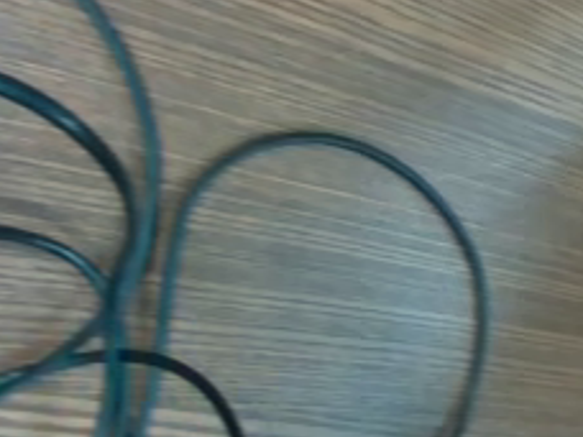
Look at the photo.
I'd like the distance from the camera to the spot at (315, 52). 26.1 cm
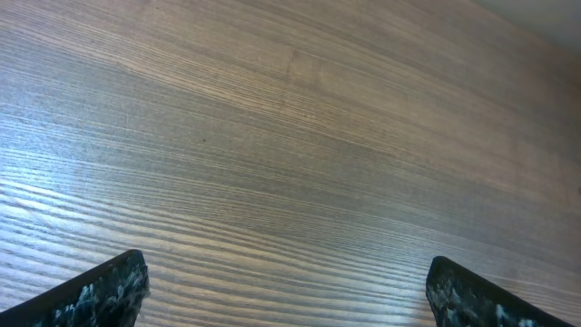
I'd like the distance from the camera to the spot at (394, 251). 31.2 cm
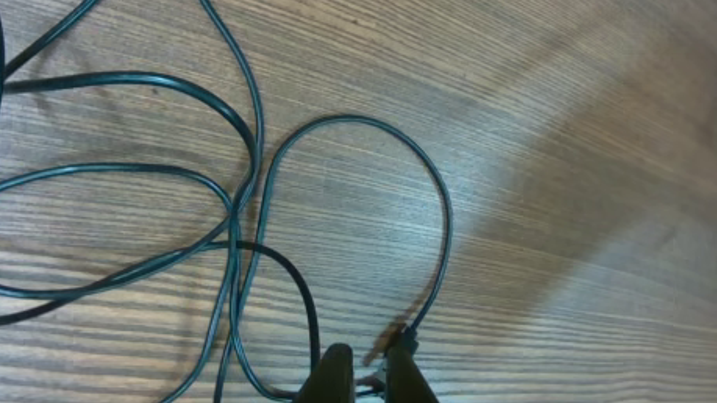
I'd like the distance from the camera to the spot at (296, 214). 25.6 cm
